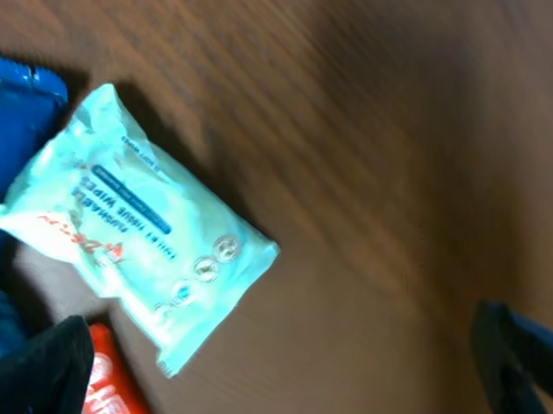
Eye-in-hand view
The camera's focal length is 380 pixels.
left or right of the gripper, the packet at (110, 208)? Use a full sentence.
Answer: The packet at (110, 208) is positioned to the gripper's left.
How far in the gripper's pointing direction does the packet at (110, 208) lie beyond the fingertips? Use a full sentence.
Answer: The remaining forward travel before the fingers are even with the packet at (110, 208) is 7.9 cm.
